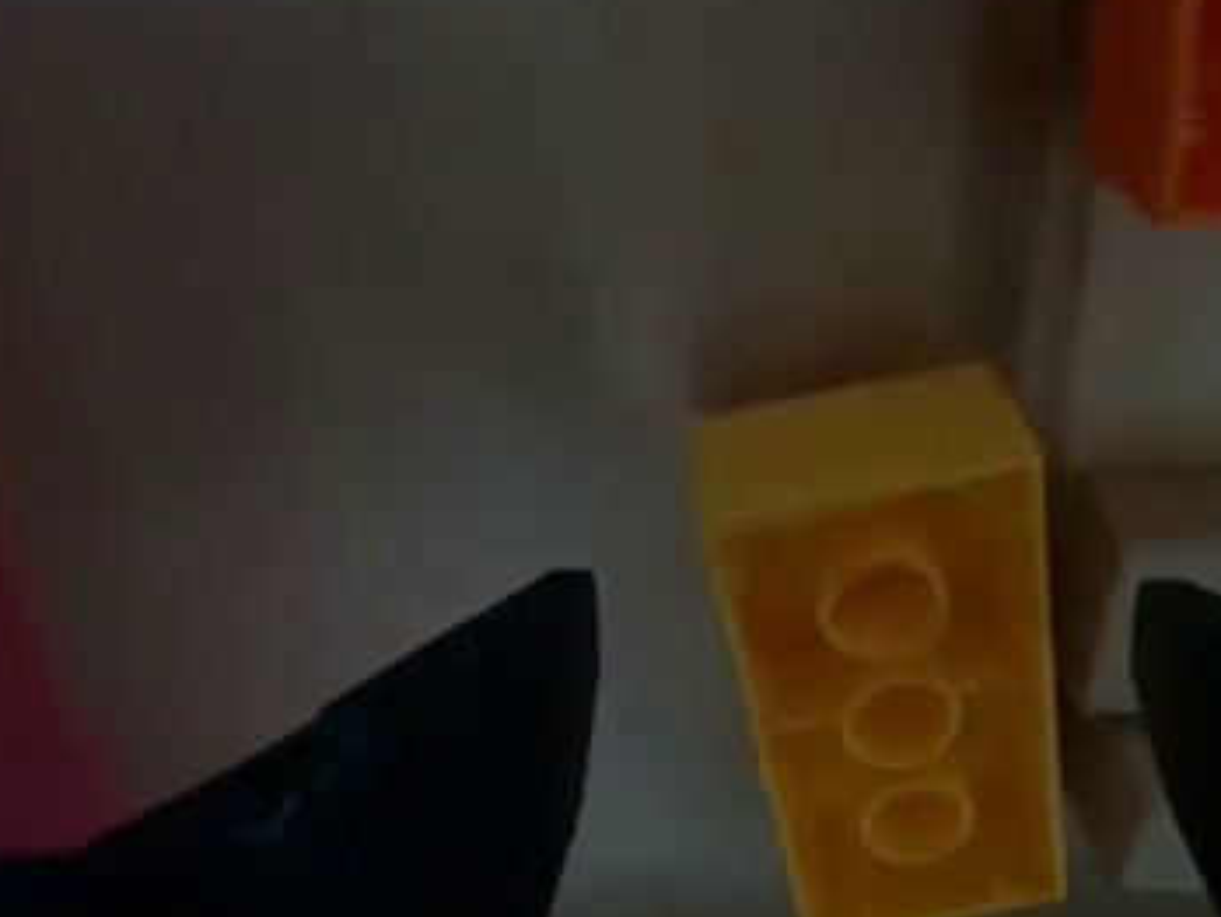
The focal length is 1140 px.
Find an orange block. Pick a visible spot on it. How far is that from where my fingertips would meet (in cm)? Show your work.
Where the fingertips would meet: pixel (882, 615), depth ≈ 10.9 cm
Orange block: pixel (872, 519), depth ≈ 11.1 cm
Forward = object depth - fingertip depth = 11.1 - 10.9 = 0.2 cm
Right of the fingertips ≈ -0.1 cm
Down from the fingertips ≈ -0.9 cm
Total distance = sqrt(forward^2 + right^2 + down^2) = sqrt(0.2^2 + (-0.1)^2 + (-0.9)^2) = 0.9 cm
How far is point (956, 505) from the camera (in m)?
0.11
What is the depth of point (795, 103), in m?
0.11
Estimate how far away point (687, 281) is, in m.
0.12
